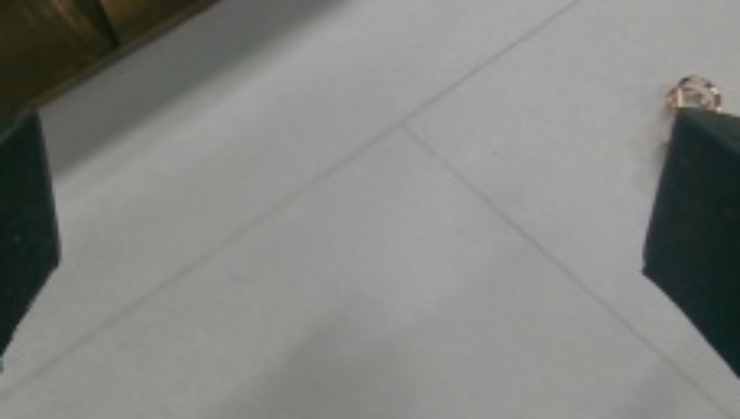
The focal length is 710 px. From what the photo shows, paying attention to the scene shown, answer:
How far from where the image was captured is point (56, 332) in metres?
0.143

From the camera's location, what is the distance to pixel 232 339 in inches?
5.60

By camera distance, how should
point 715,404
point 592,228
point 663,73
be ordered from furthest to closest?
1. point 663,73
2. point 592,228
3. point 715,404

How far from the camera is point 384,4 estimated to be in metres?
0.193

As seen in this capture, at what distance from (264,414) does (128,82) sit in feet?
0.315

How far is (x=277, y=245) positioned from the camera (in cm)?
15.4

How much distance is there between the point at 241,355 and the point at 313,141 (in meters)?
0.055

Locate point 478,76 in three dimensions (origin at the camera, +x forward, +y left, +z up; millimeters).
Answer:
(178, -27, 33)

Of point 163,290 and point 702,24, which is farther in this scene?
point 702,24

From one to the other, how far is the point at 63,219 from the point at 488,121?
10.3 centimetres

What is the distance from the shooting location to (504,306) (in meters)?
0.145

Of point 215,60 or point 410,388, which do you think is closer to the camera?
point 410,388

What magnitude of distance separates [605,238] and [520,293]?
2.3 centimetres

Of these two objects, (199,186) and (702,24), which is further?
(702,24)

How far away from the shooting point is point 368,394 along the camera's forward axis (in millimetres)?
136

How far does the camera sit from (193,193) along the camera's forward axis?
0.161 meters

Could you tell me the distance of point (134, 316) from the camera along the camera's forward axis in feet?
0.476

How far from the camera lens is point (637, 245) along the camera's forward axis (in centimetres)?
15.2

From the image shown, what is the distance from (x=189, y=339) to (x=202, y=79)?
2.82 inches

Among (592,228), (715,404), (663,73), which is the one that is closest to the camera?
(715,404)

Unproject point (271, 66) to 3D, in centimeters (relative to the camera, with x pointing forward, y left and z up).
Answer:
(18.2, 2.6, 3.7)

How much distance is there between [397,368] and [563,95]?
0.080m

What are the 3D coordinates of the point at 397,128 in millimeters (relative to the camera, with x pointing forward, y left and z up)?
(170, -6, 19)
